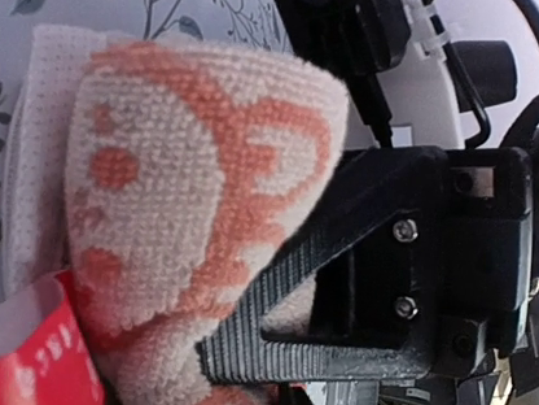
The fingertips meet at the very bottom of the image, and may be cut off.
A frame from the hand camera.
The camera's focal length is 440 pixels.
Prompt: move needed by the fingertips to reach the orange-salmon towel located at [204, 147], gripper frame
No need to be exact.
Response: left 0 cm, up 6 cm, back 0 cm

Prompt: how much to nudge the hand left or right for the red tag located at [40, 400]
No need to be exact.
Response: left 3 cm

